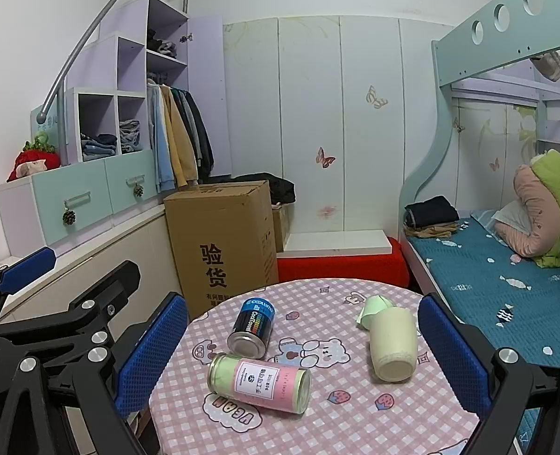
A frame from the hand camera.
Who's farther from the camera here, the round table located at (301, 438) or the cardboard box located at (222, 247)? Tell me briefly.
The cardboard box lies farther out.
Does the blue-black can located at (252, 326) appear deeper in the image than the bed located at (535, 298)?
nope
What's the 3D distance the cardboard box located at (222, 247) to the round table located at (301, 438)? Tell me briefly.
Looks like 1041mm.
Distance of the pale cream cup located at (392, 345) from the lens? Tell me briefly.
Close to 369mm.
